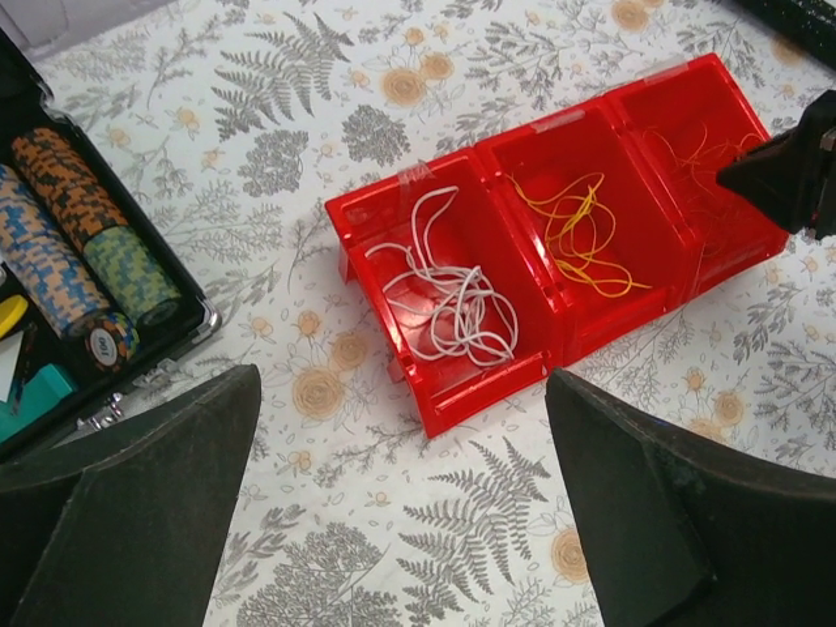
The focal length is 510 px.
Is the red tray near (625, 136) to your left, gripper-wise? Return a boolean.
False
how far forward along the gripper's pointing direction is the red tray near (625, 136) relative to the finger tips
28.3cm
